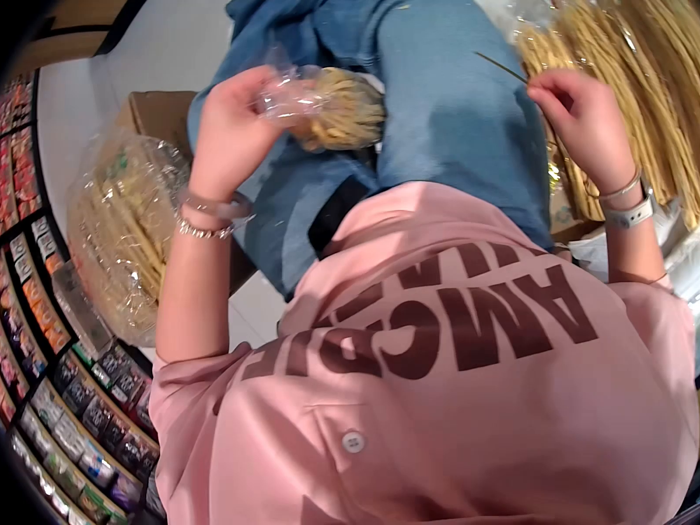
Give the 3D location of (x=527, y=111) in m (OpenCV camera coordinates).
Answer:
(0.182, -0.161, 0.205)

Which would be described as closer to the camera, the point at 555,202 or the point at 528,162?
the point at 528,162

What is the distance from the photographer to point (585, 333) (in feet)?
0.313

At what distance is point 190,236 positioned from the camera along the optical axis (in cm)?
17.3

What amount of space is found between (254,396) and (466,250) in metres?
0.169

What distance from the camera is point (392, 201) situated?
0.278 metres

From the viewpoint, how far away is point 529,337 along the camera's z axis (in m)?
0.104

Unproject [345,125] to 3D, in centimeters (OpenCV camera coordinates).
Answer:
(-0.6, -12.2, 22.0)

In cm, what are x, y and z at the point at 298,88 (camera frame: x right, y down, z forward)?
(-3.9, -12.3, 16.1)

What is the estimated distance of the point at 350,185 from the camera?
1.095ft

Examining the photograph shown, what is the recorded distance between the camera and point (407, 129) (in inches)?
10.41

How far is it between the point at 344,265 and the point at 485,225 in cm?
14.2

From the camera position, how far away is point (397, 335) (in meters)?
0.137

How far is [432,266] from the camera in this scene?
18.1 cm

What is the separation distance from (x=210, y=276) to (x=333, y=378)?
0.134 m

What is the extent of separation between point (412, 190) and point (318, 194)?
115mm

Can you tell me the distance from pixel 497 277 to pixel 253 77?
0.701 feet

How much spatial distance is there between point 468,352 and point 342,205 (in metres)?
0.247

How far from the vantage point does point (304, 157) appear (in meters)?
0.330
